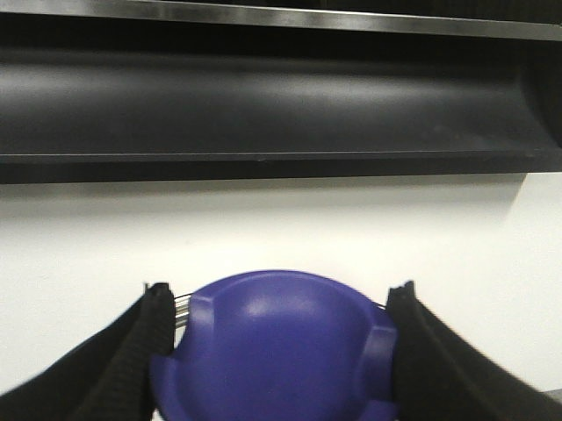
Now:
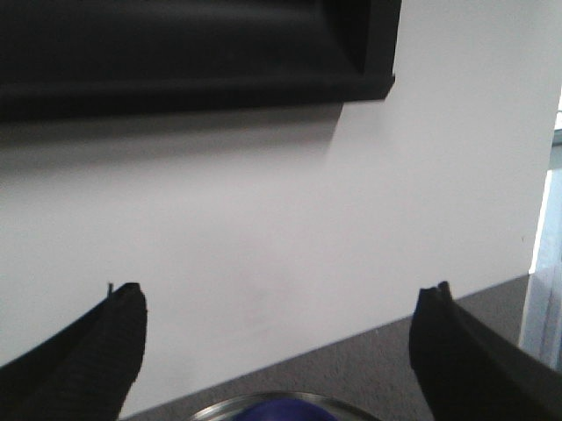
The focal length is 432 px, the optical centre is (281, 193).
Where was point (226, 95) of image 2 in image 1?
[431, 160]
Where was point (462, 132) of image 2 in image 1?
out of view
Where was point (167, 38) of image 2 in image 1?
[385, 110]
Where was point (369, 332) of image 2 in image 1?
hidden
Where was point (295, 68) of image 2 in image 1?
[494, 137]
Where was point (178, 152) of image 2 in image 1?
[372, 202]
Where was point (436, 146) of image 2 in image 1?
out of view
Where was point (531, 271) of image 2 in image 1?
out of view
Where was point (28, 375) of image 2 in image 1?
on the gripper
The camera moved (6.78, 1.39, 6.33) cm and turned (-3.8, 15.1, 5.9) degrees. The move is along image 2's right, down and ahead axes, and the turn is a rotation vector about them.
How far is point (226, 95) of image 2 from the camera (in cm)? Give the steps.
In image 1: (431, 160)
Lens distortion: small
Without the rotation = (431, 160) rotated by (3.8, -15.1, -5.9) degrees = (307, 124)
Shift in x = 307 − 226 = 81 px
Pixels from centre = 307 − 281 = 26 px
Depth = (focal length × move right − pixels from centre × move ahead) / shift = (432 × 6.78 − 26 × 6.33) / 81 = (2928.96 − 164.58) / 81 = 2764.38 / 81 = 34.1 cm
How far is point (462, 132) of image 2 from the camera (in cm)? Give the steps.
In image 1: out of view, so can't triangulate
Estimated depth ≈ 55.8 cm
